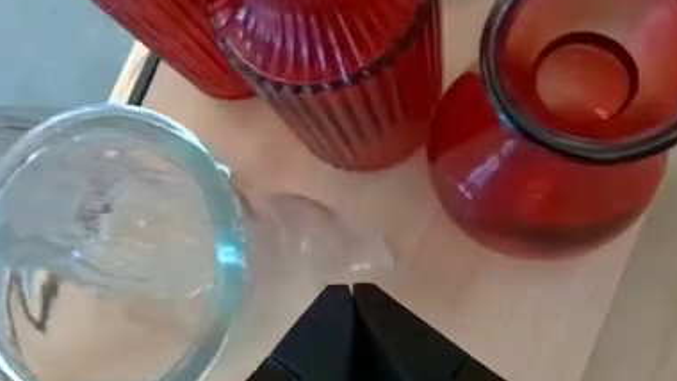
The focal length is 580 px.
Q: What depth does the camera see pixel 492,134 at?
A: Around 6.0 inches.
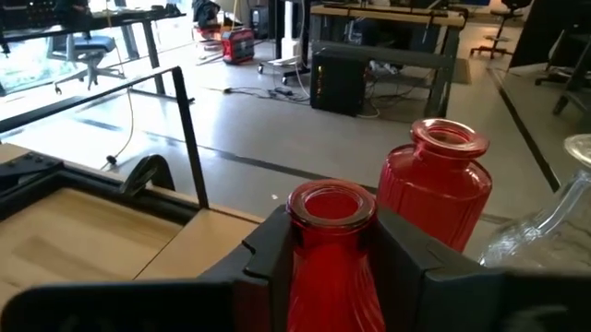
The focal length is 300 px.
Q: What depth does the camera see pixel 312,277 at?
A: Around 3.8 inches.
